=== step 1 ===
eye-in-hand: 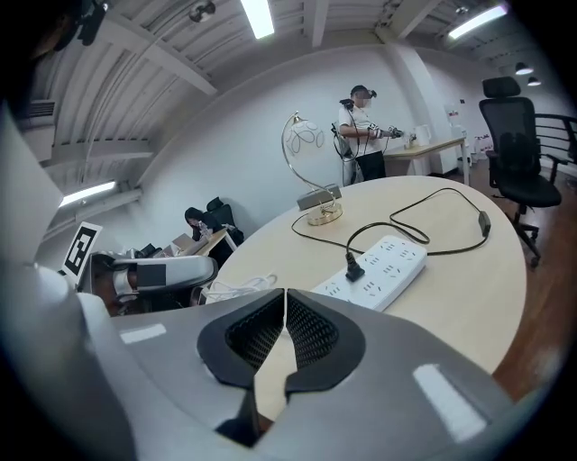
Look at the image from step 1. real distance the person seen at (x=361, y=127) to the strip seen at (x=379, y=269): 5.0 feet
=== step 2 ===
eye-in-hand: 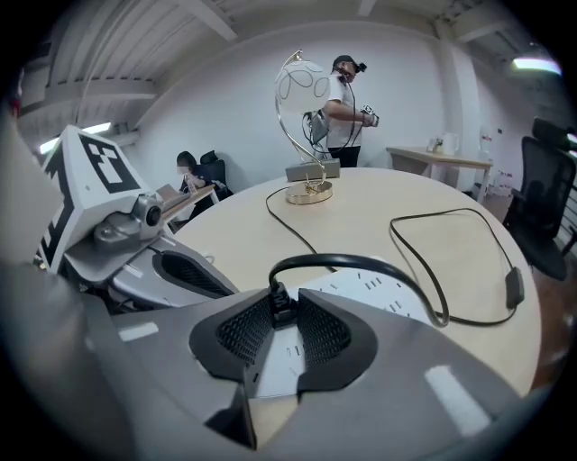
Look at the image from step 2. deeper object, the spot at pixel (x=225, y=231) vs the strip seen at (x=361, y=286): the spot at pixel (x=225, y=231)
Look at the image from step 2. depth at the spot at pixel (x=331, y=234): 0.8 feet
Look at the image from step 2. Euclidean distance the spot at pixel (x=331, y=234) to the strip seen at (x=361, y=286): 0.4 feet
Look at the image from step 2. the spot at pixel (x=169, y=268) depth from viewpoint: 0.3 feet
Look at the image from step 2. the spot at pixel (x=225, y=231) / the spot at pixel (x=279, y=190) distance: 0.9 feet
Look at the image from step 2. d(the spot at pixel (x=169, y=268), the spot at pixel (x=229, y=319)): 0.3 feet
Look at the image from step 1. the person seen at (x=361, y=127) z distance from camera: 3.6 feet
